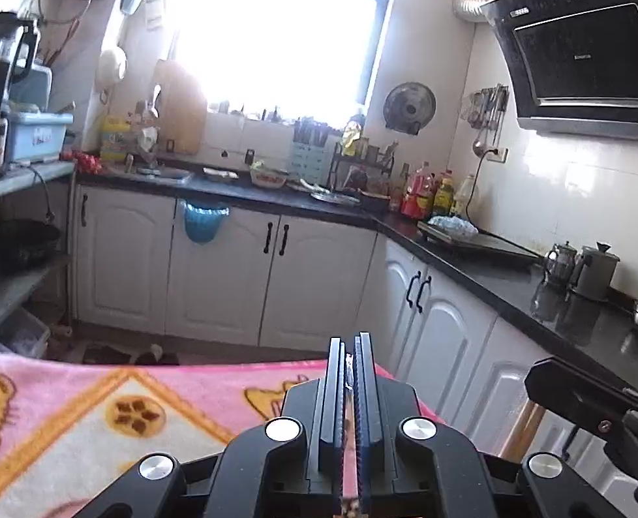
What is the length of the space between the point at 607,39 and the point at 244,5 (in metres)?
1.791

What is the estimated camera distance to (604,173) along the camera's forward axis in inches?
45.56

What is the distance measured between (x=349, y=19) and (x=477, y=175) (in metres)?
1.144

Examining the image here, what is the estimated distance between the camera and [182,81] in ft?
5.939

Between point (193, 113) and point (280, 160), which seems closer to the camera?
point (193, 113)

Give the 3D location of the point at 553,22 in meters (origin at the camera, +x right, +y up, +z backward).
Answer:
(0.815, 0.841, -1.061)

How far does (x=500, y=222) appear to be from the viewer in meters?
1.725

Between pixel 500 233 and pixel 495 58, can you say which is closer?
pixel 500 233

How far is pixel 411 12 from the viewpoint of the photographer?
195.9 centimetres

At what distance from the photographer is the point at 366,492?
0.064 meters

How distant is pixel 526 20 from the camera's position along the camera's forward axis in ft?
3.879

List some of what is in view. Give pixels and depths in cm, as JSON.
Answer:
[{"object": "pink bear-print blanket", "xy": [36, 447], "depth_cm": 37.7}]

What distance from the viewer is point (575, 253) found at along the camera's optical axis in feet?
3.646

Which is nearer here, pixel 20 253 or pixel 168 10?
pixel 20 253

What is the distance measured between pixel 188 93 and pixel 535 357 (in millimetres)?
1878

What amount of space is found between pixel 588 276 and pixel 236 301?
1.320m

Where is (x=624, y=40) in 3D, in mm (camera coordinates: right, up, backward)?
(922, 673, -826)

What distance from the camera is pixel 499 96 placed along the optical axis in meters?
1.795
